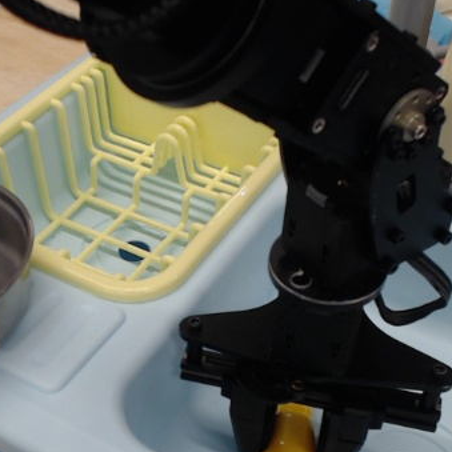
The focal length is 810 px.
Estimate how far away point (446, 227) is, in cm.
26.6
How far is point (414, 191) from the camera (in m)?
0.242
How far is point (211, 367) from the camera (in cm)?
32.5
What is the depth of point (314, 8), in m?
0.180
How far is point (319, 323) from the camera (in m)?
0.282
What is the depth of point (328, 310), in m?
0.264
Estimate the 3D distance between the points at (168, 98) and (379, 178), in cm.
7.5
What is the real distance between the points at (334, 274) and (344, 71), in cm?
7.8
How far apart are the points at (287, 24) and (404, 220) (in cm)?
10.4
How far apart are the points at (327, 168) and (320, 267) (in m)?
0.032
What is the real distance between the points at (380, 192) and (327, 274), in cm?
4.1
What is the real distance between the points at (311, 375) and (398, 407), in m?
0.040
